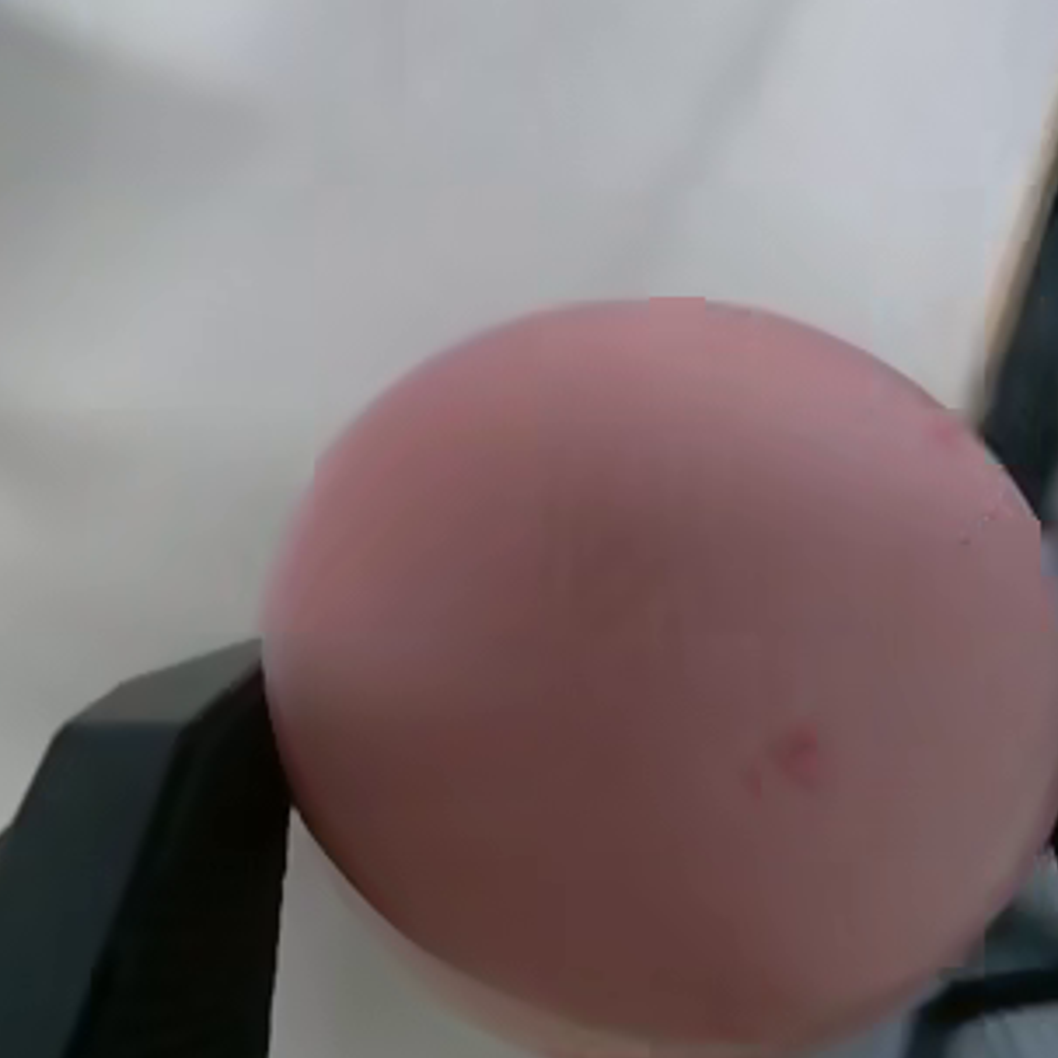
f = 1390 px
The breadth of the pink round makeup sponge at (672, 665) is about 1.9 in.
